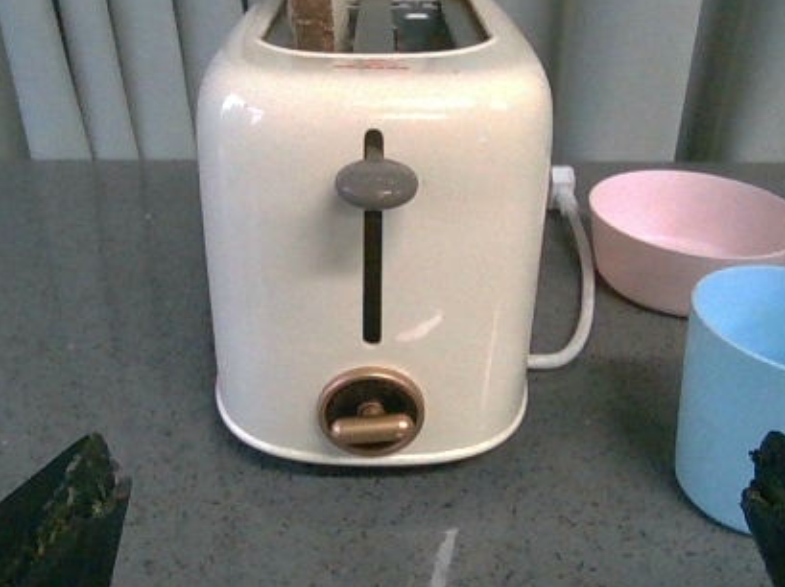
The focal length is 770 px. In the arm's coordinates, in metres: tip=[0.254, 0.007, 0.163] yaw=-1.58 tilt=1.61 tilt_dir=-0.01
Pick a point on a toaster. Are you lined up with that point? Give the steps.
Toaster: pixel (373, 223)
Spot straight below the gripper: below the image
Error right in the image ≈ -0.001 m
Error up in the image ≈ 0.136 m
Image right, in the arm's axes = (cos(yaw), sin(yaw)) = (cos(-1.58), sin(-1.58)) = (-0.009, -1.000)
Image up, in the arm's axes = (-sin(yaw), cos(yaw)) = (1.000, -0.009)
Move = error right · image right + error up · image up = -0.001 · (-0.009, -1.000) + 0.136 · (1.000, -0.009) = (0.136, 0.000) m
Target = tip + move = (0.254, 0.007) + (0.136, 0.000) = (0.390, 0.007) m
Length of the move = √(0.136² + 0.000²) = 0.136 m
Lined up (within 0.02 m)? 0.136 ≥ 0.02, so no
